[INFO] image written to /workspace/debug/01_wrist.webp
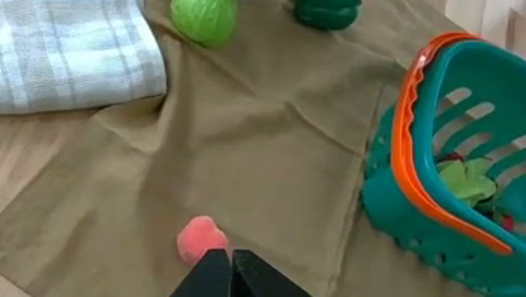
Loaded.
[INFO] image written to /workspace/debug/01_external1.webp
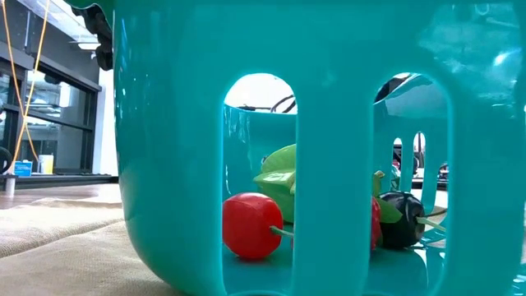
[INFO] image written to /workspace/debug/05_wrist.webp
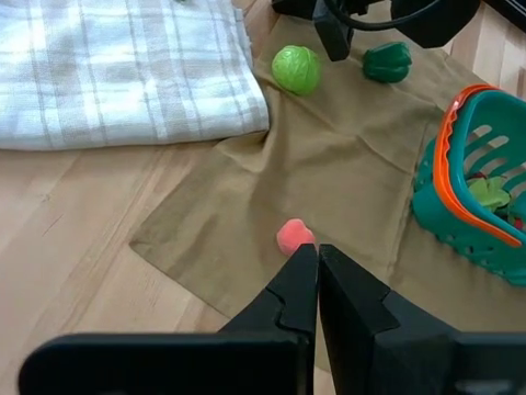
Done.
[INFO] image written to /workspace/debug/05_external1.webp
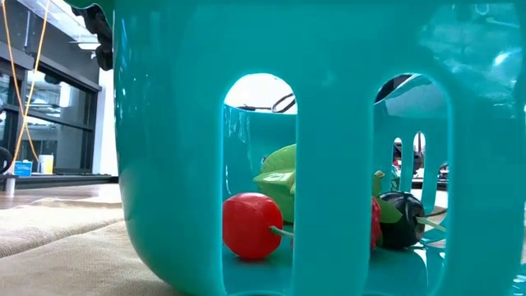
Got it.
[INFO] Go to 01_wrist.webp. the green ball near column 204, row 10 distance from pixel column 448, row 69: 7.6 inches.
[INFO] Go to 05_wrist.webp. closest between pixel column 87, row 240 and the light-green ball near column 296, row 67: Pixel column 87, row 240.
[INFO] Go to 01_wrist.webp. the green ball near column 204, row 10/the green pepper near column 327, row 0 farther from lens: The green pepper.
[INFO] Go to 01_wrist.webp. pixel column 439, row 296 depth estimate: 16.3 inches.
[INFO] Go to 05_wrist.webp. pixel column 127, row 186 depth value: 12.0 inches.
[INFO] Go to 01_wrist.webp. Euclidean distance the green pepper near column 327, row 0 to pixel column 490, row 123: 7.1 inches.
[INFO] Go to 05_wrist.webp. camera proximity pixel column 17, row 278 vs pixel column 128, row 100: Pixel column 17, row 278.
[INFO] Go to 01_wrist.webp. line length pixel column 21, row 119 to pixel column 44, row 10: 3.0 inches.
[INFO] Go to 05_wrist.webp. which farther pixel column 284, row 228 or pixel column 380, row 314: Pixel column 284, row 228.
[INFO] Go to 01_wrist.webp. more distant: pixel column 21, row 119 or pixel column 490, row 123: Pixel column 490, row 123.
